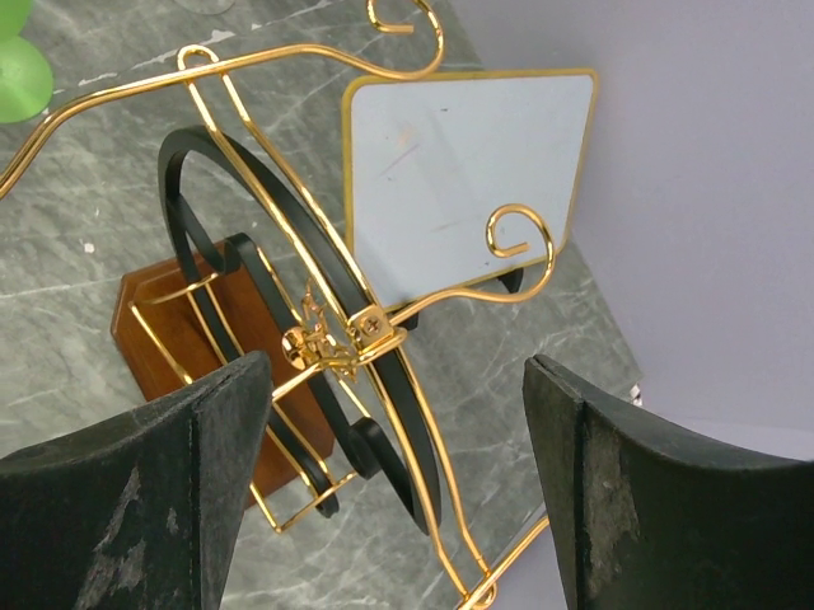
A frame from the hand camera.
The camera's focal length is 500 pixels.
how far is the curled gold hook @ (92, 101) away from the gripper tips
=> Distance is 145 mm.
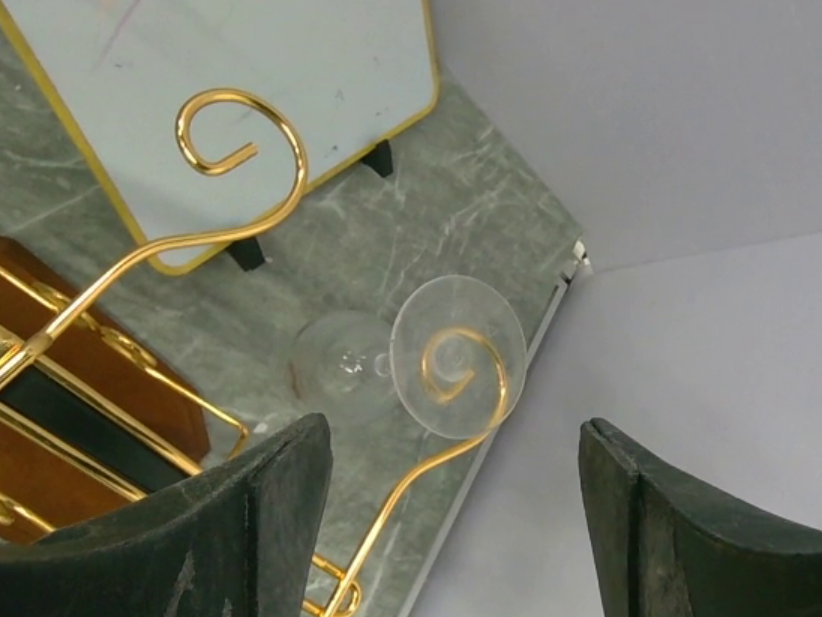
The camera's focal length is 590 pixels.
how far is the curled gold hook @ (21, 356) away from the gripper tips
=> Distance is 110 mm.
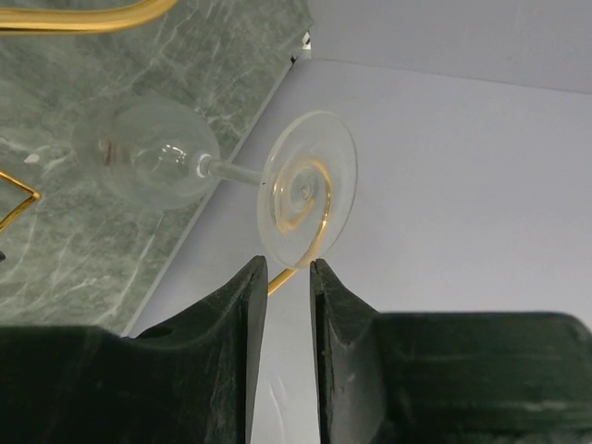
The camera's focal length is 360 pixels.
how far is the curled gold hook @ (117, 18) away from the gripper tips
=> Distance is 100 mm.
